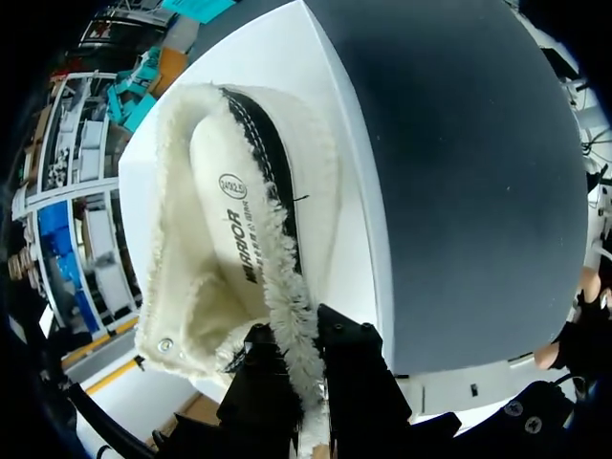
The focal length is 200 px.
How far is the surface at (x=393, y=216) from me, looking through this camera? Use inches. Answer in JSON. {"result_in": 7.8}
How far does the surface at (x=407, y=302) lie from the point of view of this shot? Use inches. Answer in JSON. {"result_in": 8.3}
Need depth of the surface at (x=345, y=302) from the camera. Use inches. Answer in JSON. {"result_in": 9.4}
What depth would a depth sensor at the camera report for the surface at (x=422, y=219)? Use inches. Answer in JSON. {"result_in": 7.4}
Length of the straight line joining the surface at (x=409, y=336) and the surface at (x=381, y=173)? Use inches. Answer in JSON. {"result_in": 8.1}
